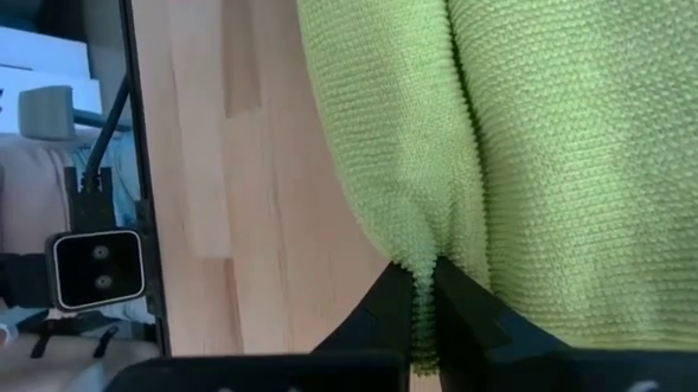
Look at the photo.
what move, relative to the hand itself, reaches the green towel at pixel (599, 84)
Give it in mm. A rough figure will do. Use a full sentence.
In gripper coordinates, the offset from the fingertips to the green towel at pixel (599, 84) is 41 millimeters right, 52 millimeters up and 2 millimeters back.
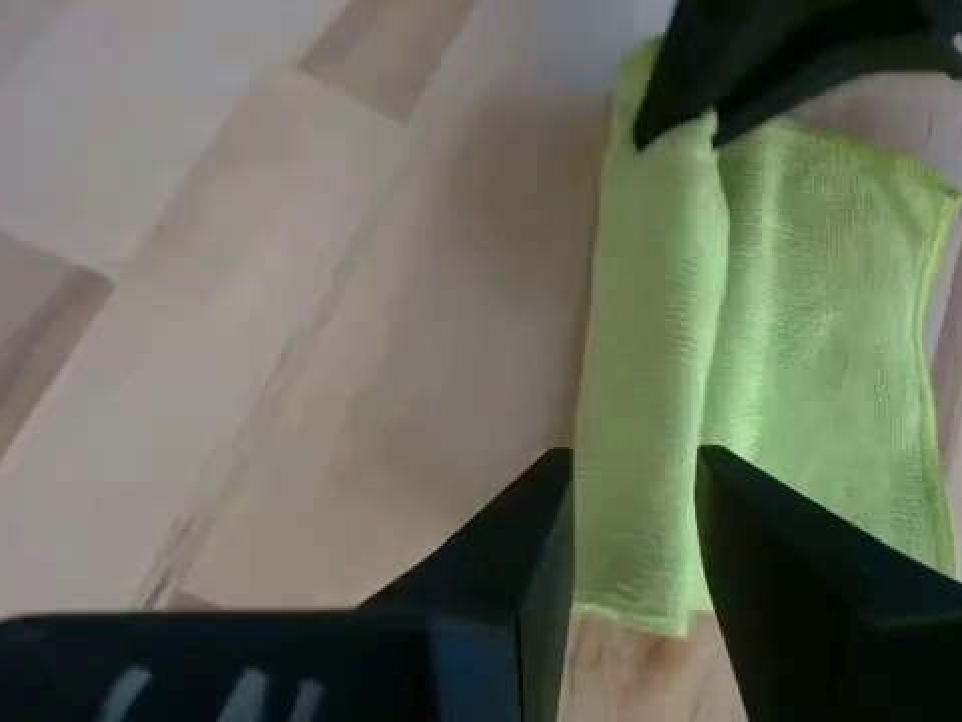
what move, relative to the hand itself, reaches the green towel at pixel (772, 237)
Give it in mm. A rough figure will do. Use a full sentence.
In gripper coordinates, the offset from the fingertips to the green towel is 51 millimeters right, 22 millimeters up and 107 millimeters forward.
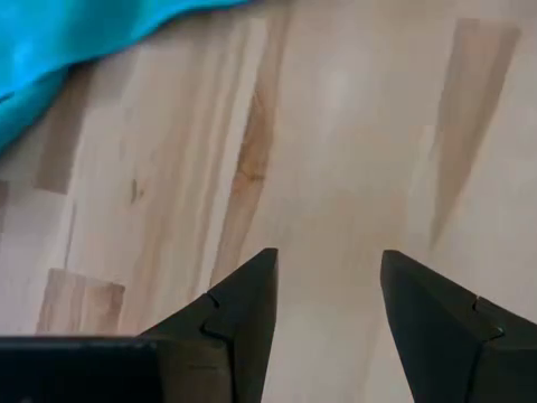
what move, relative to the hand itself, reaches the teal towel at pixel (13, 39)
Give it in mm. A rough figure will do. Use a full sentence.
In gripper coordinates, the offset from the fingertips to the teal towel is 155 millimeters left, 72 millimeters up and 99 millimeters forward.
